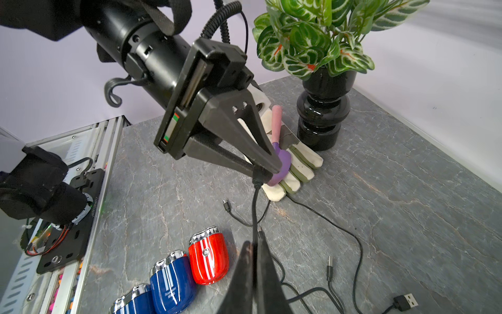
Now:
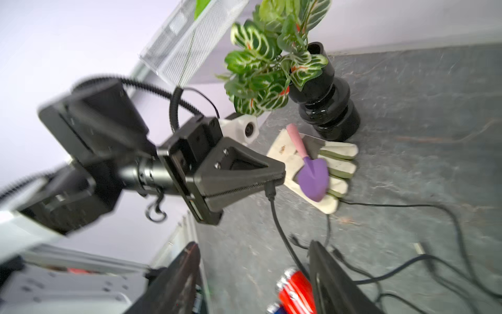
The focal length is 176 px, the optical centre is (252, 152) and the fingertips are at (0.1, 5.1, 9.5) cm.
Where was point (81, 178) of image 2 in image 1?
out of view
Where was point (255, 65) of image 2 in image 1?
[308, 15]
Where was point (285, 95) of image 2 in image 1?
[310, 71]
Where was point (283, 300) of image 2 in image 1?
[192, 253]
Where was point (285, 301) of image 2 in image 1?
[194, 254]
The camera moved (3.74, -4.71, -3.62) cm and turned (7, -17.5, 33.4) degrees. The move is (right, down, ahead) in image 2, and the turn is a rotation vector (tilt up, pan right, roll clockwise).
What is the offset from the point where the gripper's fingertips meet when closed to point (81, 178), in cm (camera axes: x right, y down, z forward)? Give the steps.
In image 1: out of view, so can't triangulate
Depth ≈ 17.2 cm
Right of the camera ≈ -16.8 cm
Down from the camera ≈ 2.4 cm
From the fingertips = (right, down, depth) - fingertips = (-16.8, 2.4, 17.2) - (0.1, 5.1, 9.5) = (-16.9, -2.7, 7.7) cm
Between the fingers? no
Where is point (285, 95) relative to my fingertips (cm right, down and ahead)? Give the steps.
In image 1: (310, 71)
Lens distortion: small
With the camera's turn undone = (310, 71) rotated by (-7, 17.5, -33.4) degrees = (314, 53)
Shift in y = 53 - 95 = -42 px
Pixels from centre = 53 - 152 = -99 px
Depth = (focal length * move down - pixels from centre * move ahead) / shift = (176 * (-4.71) - (-99) * (-3.62)) / (-42) = (-828.96 - 358.38) / (-42) = -1187.34 / (-42) = 28.3 cm
Right of the camera ≈ 5.4 cm
Down from the camera ≈ -8.6 cm
From the fingertips = (right, down, depth) - fingertips = (5.4, -8.6, 28.3) - (0.1, 5.1, 9.5) = (5.3, -13.7, 18.8) cm
Between the fingers? no
